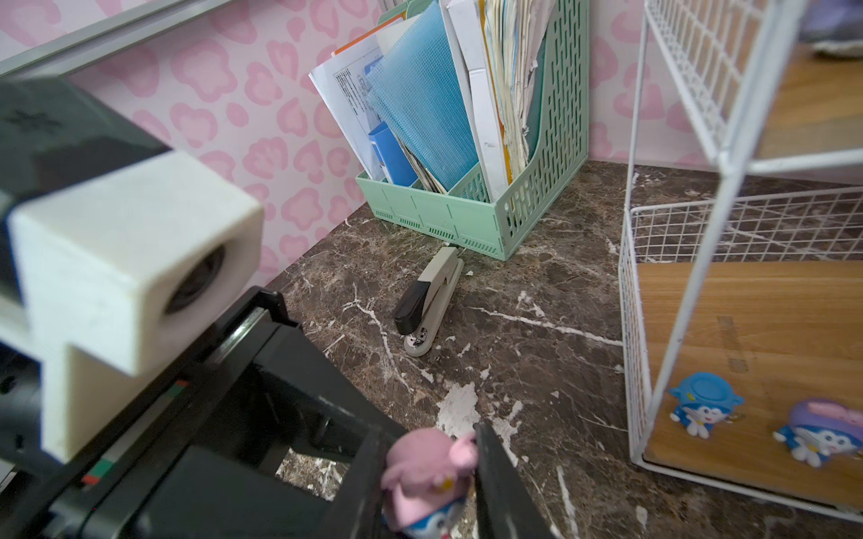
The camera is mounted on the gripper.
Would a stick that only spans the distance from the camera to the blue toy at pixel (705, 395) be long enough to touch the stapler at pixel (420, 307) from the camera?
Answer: no
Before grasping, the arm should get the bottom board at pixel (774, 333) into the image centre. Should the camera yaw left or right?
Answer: right
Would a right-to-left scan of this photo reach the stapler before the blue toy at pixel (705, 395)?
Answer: no
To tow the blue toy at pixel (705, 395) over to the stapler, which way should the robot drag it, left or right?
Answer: left
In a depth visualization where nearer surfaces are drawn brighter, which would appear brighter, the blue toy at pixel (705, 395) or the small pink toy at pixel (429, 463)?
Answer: the small pink toy
